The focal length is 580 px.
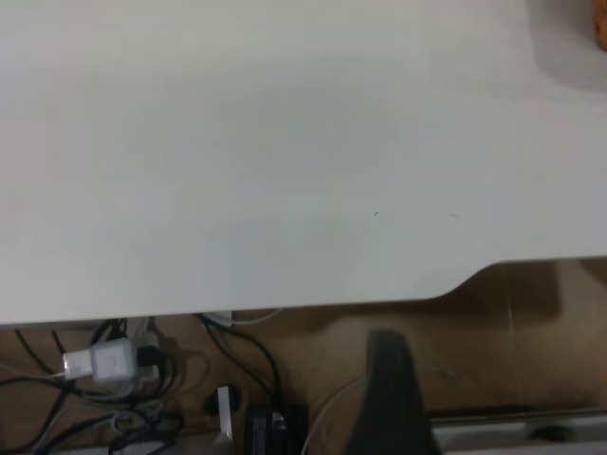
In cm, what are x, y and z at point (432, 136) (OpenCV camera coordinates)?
(9.7, -7.8, 46.4)

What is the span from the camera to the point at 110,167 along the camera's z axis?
18.11 inches

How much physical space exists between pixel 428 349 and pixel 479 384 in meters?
0.150

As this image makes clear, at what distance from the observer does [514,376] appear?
1.464 meters

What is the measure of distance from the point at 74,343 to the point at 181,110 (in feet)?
4.053

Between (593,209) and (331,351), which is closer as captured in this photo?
(593,209)

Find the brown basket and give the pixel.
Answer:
(601, 27)

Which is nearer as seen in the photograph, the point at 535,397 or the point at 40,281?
the point at 40,281

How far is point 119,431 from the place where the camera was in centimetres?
148.5

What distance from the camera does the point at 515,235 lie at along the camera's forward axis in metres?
0.452

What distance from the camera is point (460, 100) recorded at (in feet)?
1.538

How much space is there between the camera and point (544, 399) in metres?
1.454

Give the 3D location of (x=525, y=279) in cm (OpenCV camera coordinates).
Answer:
(55.9, 11.6, 151.4)

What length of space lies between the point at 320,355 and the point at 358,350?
0.330 feet

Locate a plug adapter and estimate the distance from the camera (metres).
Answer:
(109, 362), 1.395 metres

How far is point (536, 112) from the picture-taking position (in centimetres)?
46.7

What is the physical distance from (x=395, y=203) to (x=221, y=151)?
0.144 metres

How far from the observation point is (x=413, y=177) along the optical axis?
18.08 inches
